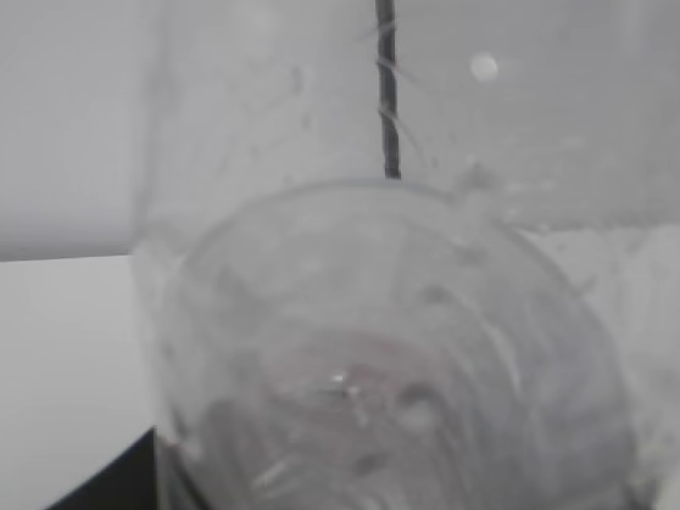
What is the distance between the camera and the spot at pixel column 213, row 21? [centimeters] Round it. 30
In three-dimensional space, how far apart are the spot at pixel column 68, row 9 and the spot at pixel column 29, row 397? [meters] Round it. 0.19
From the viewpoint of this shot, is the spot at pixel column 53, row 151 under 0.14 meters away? no
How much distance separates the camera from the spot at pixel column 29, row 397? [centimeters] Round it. 25
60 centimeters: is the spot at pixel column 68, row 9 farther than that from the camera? no
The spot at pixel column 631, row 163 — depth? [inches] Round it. 13
